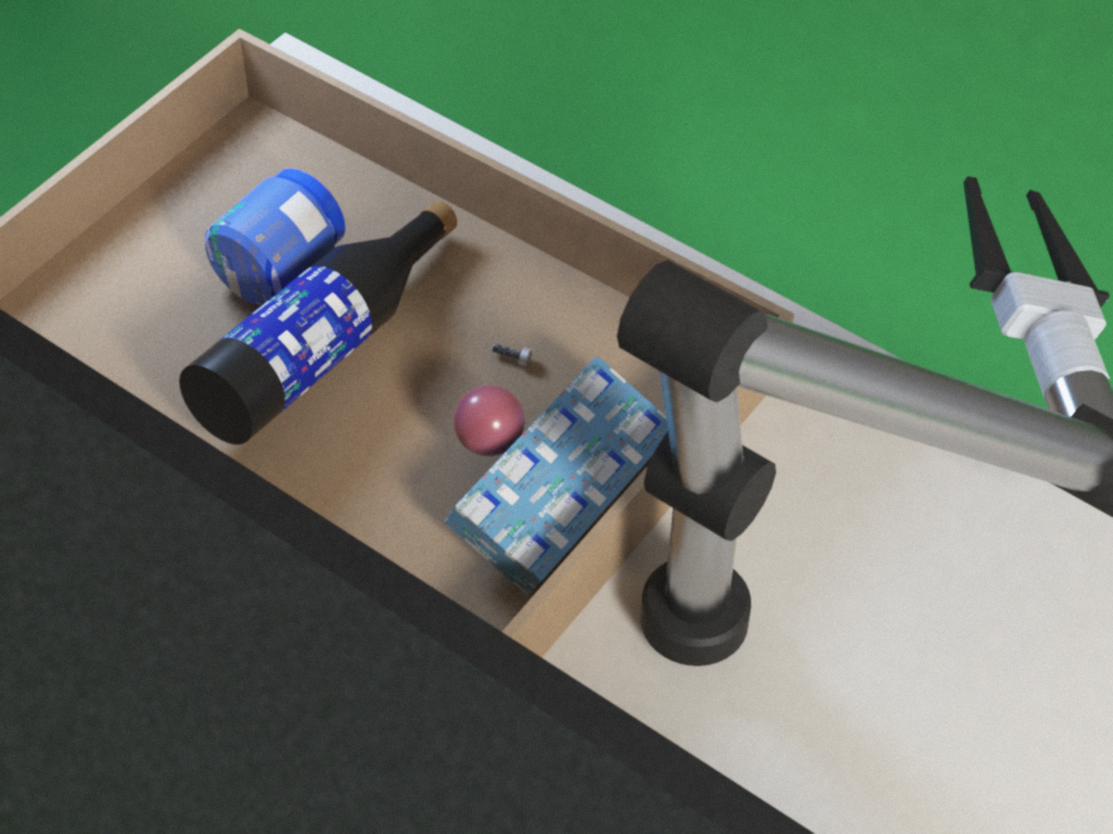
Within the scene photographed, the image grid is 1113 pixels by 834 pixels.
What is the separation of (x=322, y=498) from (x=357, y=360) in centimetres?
14.7

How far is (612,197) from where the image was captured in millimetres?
2804

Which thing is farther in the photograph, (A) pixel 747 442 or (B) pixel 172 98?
(B) pixel 172 98

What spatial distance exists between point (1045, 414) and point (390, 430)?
21.35 inches

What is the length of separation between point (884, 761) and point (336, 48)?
183.1 centimetres

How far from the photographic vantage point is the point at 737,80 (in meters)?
2.962

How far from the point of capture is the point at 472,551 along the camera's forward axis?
1.567 m

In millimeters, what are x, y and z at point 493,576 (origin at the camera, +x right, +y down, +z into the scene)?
(-49, 124, 1552)

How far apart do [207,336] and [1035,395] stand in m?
1.268

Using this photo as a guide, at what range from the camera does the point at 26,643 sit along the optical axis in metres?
1.200

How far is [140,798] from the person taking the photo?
126.2 cm

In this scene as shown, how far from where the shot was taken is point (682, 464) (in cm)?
133.3

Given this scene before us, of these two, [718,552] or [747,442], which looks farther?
[747,442]

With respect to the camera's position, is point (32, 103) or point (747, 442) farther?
point (32, 103)

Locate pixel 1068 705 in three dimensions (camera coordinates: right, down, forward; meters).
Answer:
(0.380, 0.214, 1.486)

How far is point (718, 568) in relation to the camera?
1436 millimetres

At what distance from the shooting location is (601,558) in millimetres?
1516
